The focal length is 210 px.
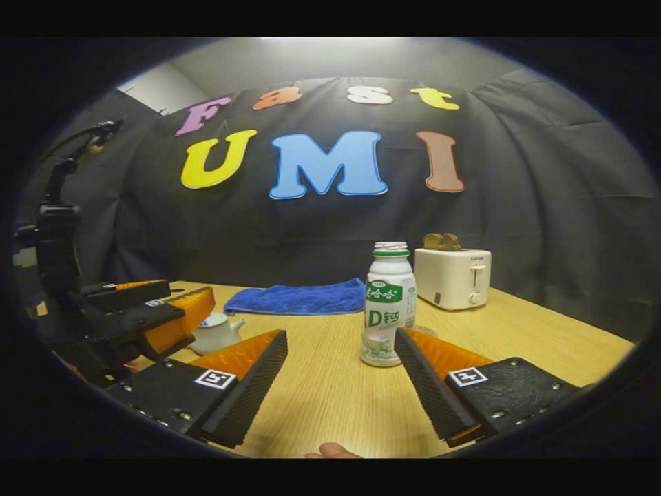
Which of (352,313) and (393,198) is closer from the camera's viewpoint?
(352,313)

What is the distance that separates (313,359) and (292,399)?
0.092 meters

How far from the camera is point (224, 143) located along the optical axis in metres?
0.627

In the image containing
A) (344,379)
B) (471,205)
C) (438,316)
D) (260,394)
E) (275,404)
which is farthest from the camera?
(471,205)

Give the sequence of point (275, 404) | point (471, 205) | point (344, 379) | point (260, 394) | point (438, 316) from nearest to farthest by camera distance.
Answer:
point (260, 394) → point (275, 404) → point (344, 379) → point (438, 316) → point (471, 205)

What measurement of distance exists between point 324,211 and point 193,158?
63.0 cm

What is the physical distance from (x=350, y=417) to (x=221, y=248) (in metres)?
0.701

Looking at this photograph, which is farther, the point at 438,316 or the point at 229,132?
the point at 229,132

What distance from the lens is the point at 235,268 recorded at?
2.209ft

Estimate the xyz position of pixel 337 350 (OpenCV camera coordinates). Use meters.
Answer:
(0.012, 0.175, 0.280)

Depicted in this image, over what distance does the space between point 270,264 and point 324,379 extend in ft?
1.672

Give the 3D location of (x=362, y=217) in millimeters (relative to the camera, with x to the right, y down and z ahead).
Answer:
(98, -107, 630)

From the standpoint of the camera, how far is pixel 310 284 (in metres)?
0.658

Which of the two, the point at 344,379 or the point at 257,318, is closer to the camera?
the point at 344,379

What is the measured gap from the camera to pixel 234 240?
26.10 inches

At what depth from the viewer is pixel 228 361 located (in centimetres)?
8.6

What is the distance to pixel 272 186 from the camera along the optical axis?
24.94 inches

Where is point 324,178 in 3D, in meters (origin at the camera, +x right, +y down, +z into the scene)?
(-0.017, -0.250, 0.622)

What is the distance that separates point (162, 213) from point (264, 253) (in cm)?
50.0

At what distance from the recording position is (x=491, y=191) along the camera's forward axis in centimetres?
58.3

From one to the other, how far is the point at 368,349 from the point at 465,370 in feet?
0.609

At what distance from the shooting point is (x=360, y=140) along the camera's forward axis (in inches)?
23.86

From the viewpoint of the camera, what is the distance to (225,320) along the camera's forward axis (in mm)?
245
